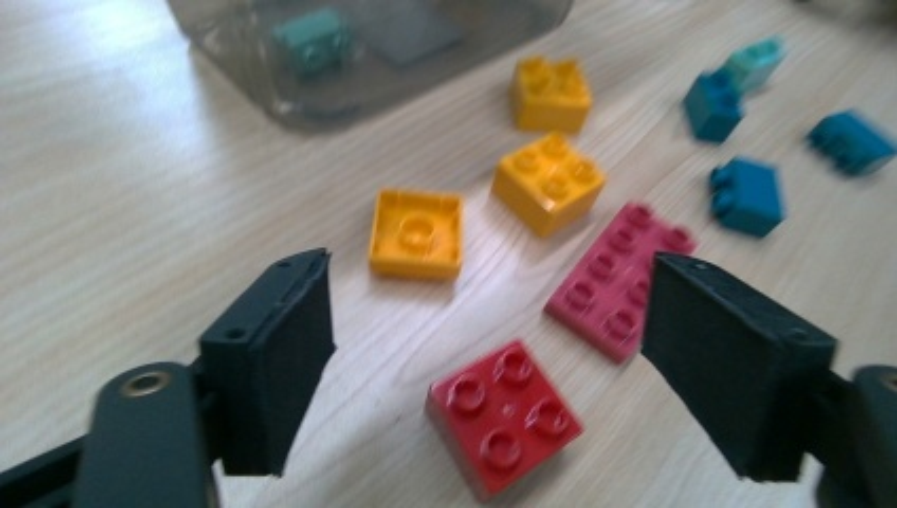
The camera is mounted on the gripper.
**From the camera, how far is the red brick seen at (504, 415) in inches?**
4.9 inches

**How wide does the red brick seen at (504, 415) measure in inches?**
1.2 inches

